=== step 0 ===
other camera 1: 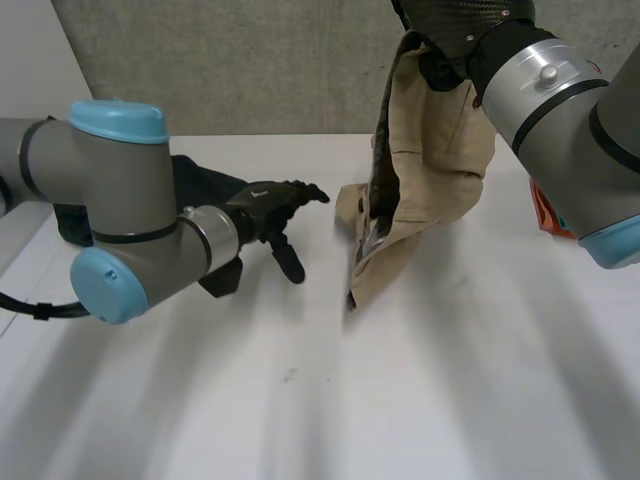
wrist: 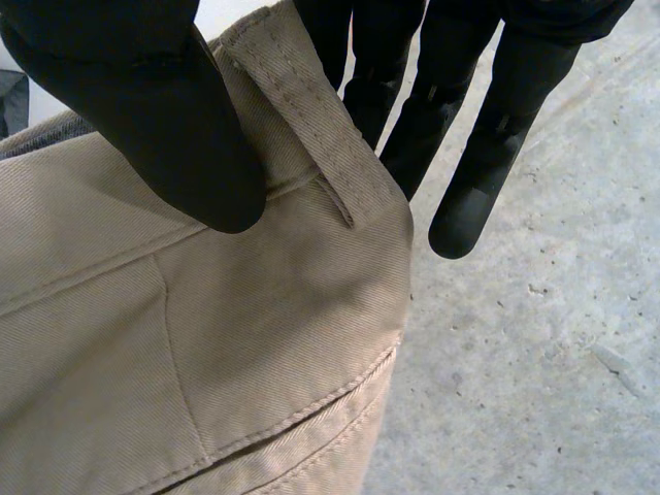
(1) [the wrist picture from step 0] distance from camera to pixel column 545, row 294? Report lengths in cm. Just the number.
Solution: 56.2
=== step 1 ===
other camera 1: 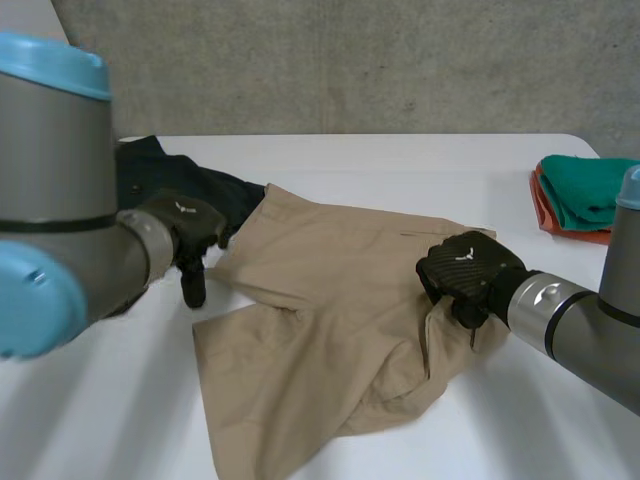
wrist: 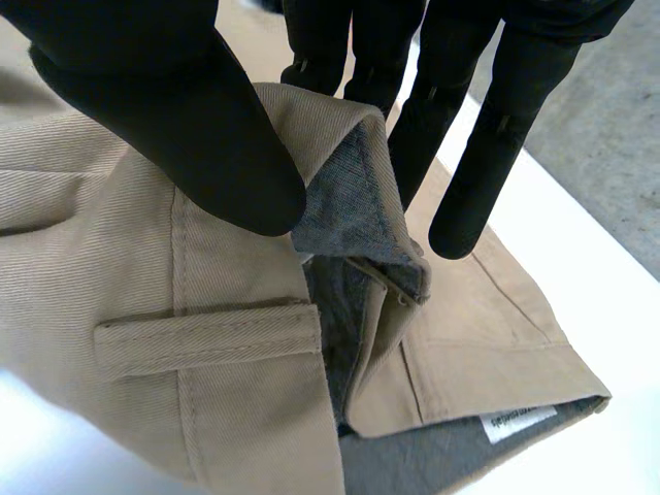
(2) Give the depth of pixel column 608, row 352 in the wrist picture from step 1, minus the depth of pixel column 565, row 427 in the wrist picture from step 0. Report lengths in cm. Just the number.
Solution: -15.1
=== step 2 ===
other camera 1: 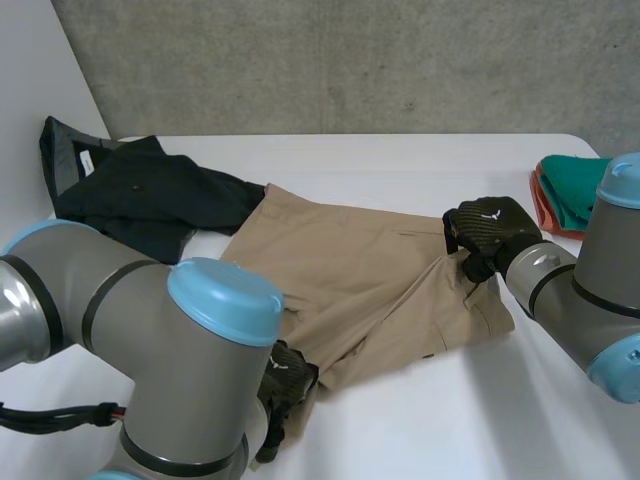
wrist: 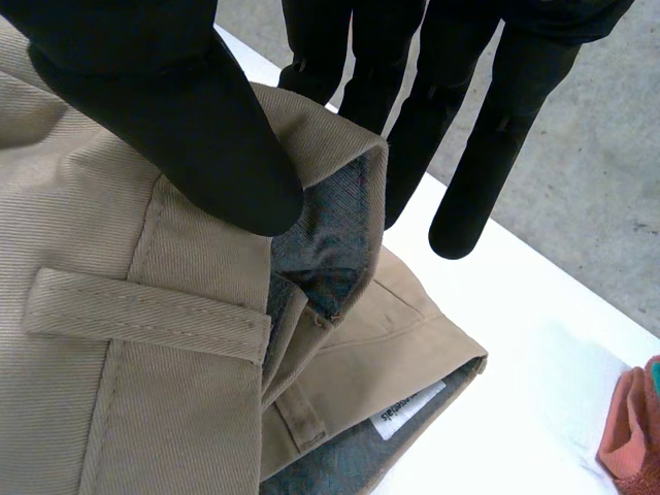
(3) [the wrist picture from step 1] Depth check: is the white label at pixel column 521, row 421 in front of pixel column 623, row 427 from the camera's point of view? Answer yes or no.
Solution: Yes
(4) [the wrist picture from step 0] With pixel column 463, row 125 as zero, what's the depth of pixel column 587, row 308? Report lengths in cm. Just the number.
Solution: -12.8
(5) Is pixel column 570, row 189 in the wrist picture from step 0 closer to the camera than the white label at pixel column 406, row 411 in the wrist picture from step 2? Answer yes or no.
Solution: No
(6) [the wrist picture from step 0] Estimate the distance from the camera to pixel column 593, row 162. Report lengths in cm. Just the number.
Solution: 60.0
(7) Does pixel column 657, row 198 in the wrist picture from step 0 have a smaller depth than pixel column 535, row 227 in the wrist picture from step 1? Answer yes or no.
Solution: No
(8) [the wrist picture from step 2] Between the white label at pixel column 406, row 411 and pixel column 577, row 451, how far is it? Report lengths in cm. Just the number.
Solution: 14.1
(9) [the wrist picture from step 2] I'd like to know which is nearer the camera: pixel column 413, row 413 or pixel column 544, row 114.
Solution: pixel column 413, row 413
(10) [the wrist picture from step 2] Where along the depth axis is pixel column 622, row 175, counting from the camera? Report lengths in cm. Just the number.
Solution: 53.3
